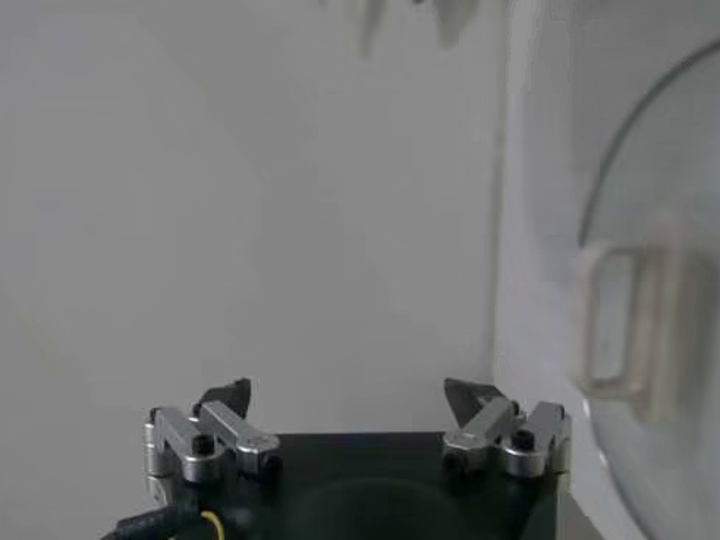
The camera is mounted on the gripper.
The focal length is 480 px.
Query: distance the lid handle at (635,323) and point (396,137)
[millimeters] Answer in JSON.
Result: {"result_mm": 390}
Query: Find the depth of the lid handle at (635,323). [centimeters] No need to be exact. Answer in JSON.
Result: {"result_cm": 34}
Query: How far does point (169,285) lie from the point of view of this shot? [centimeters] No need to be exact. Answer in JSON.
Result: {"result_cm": 66}
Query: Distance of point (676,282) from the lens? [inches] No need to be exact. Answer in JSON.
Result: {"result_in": 12}
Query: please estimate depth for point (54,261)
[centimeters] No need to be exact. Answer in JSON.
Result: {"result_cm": 66}
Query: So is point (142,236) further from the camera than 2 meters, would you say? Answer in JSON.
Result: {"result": false}
